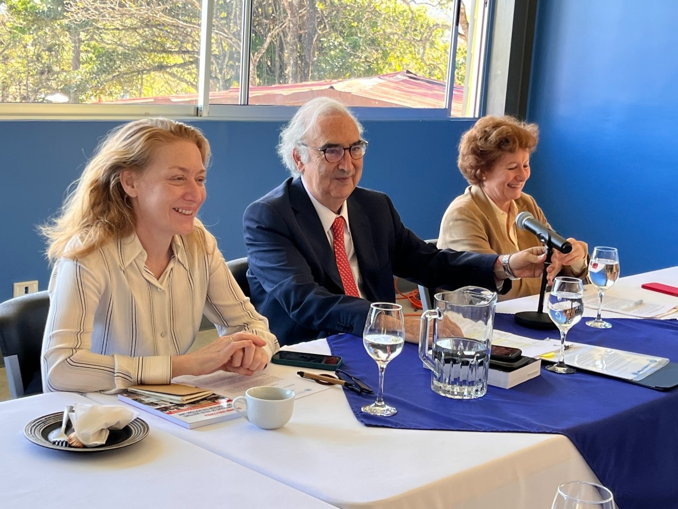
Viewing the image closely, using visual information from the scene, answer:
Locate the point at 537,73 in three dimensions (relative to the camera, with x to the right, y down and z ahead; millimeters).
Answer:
(1452, -1321, 5777)

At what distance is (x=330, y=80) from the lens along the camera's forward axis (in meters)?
4.94

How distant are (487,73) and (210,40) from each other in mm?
2402

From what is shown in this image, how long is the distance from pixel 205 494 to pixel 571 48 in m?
5.10

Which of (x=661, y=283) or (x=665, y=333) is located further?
(x=661, y=283)

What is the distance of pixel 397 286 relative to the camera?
5.36m

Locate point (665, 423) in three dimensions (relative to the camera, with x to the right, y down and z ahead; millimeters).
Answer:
(689, 357, 1673)

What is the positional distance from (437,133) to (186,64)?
1.93m

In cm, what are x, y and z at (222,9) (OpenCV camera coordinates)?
(-63, -133, 429)

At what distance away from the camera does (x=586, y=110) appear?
18.0ft

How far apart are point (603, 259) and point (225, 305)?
3.71 ft

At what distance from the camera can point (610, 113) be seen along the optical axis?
17.5 ft

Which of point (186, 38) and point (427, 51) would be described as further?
point (427, 51)

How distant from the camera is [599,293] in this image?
7.63 feet

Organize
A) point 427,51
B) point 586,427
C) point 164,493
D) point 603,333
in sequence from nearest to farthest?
point 164,493 < point 586,427 < point 603,333 < point 427,51

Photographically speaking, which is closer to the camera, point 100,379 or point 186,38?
point 100,379

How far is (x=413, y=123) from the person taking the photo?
207 inches

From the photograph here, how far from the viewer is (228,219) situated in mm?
4352

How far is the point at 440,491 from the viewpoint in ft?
3.95

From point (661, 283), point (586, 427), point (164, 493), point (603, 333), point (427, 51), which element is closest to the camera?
point (164, 493)

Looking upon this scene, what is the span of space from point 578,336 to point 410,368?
0.60 meters

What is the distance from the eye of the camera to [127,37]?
3.98m

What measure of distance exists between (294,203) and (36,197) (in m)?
1.72
